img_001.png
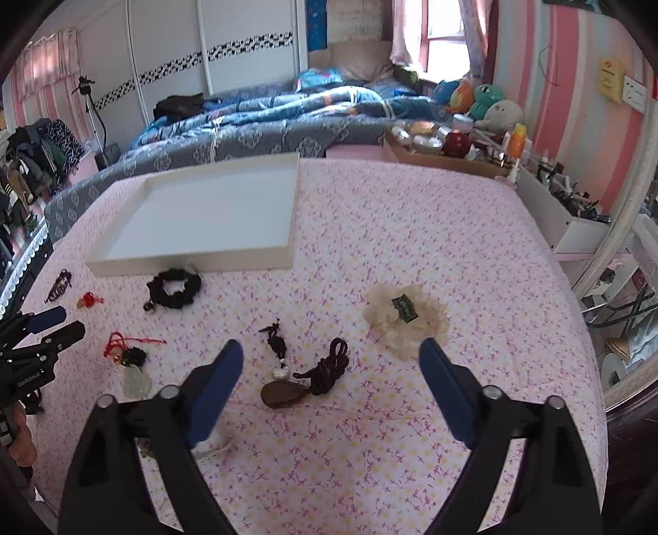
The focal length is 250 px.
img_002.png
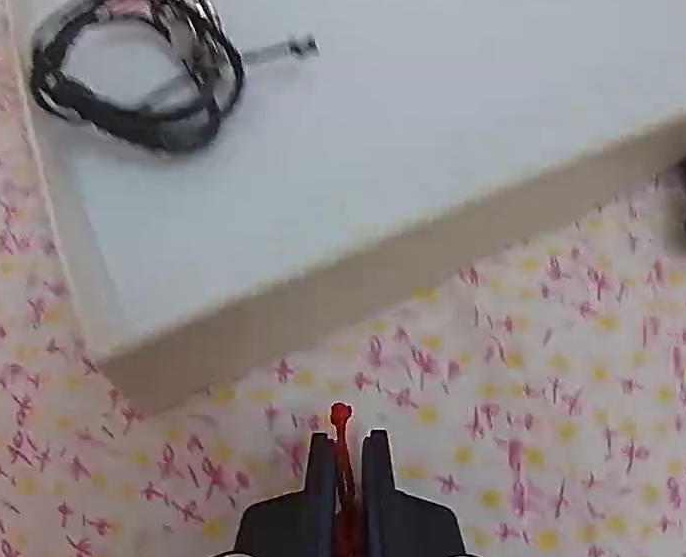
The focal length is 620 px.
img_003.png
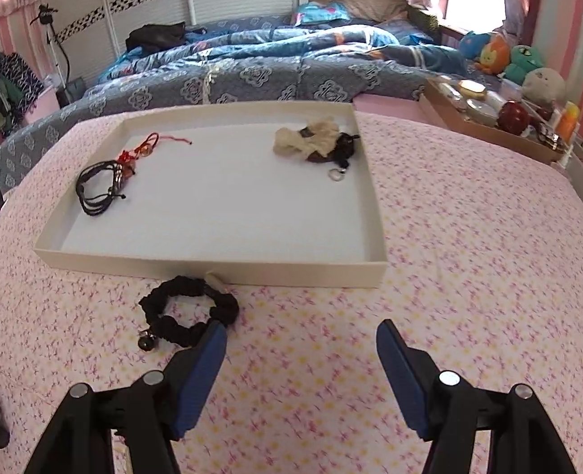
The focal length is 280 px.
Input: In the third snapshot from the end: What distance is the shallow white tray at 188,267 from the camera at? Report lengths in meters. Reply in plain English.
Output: 0.258 m or so.
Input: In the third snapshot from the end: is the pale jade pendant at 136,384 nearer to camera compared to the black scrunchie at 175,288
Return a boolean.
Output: true
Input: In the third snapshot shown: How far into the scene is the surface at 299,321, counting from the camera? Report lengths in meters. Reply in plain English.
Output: Depth: 0.184 m.
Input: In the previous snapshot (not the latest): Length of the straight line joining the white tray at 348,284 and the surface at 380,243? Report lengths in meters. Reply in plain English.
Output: My estimate is 0.013 m.
